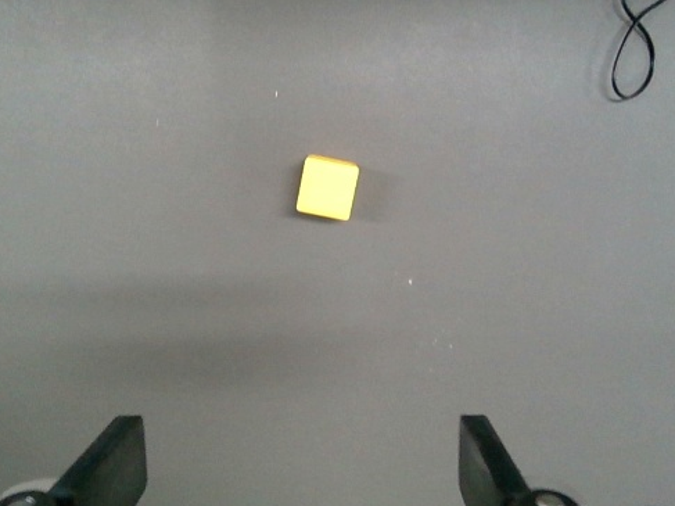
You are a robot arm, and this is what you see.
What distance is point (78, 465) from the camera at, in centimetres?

12.4 centimetres.

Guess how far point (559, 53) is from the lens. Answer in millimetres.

518 millimetres.

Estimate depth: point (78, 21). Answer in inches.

19.9 inches.

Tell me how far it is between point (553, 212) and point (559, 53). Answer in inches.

6.1 inches.

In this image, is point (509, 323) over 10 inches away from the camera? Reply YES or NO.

YES.

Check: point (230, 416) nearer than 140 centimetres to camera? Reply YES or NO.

YES.

